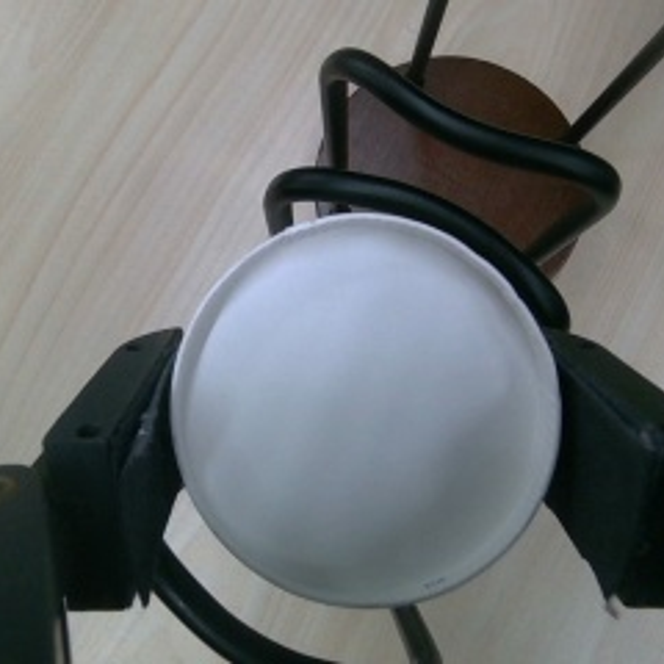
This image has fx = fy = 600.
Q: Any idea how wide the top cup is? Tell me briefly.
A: Somewhere near 0.052 m.
